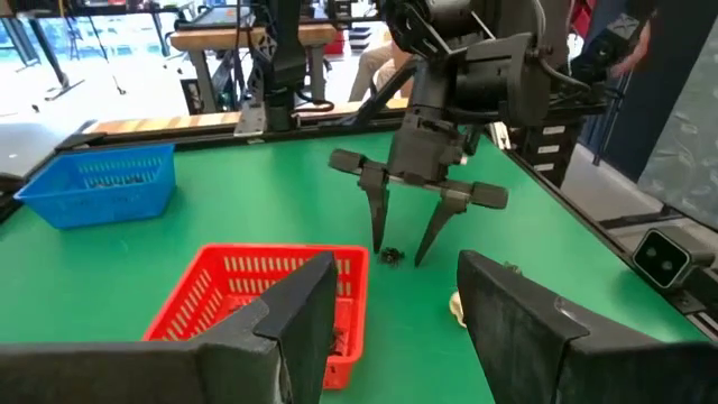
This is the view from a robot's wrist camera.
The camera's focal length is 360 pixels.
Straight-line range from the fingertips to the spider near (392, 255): 28.7 centimeters.
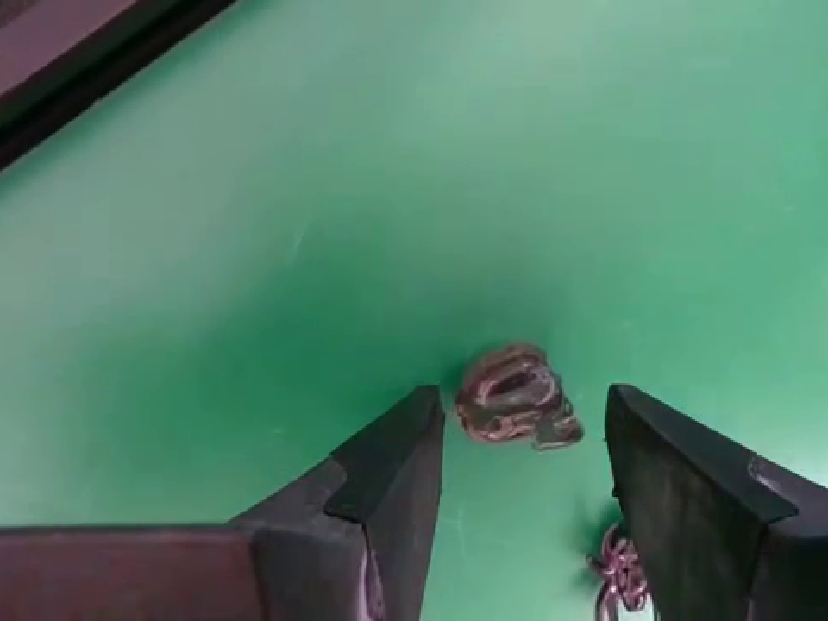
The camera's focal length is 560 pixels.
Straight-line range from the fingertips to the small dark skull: 0.7 centimeters.
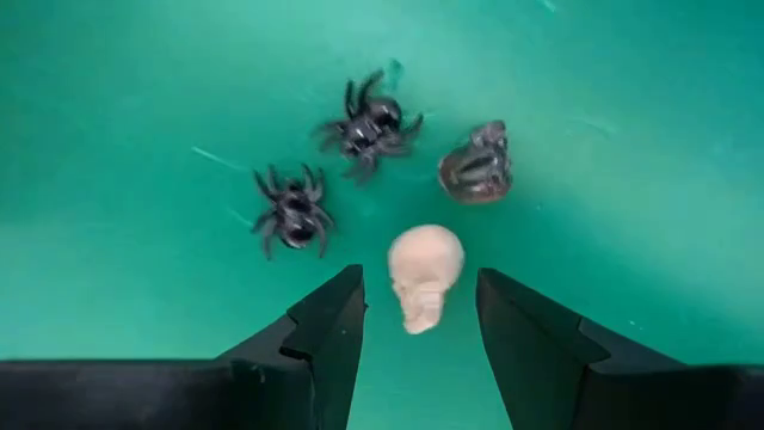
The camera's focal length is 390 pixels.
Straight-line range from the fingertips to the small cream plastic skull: 0.5 centimeters.
